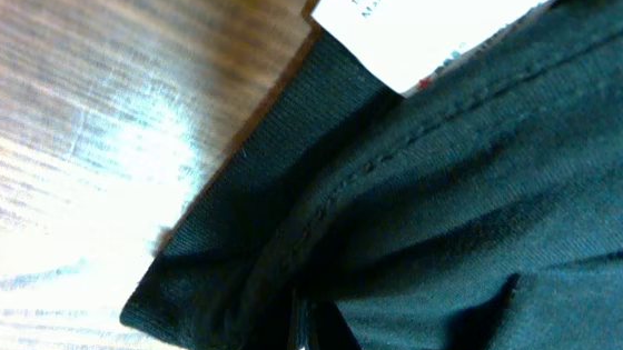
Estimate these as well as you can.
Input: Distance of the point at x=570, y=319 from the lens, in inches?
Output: Depth: 4.4 in.
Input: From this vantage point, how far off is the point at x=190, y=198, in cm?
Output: Its depth is about 8.3 cm.
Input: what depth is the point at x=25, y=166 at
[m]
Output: Estimated at 0.076 m.
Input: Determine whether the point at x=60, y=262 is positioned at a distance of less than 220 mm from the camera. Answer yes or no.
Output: Yes.
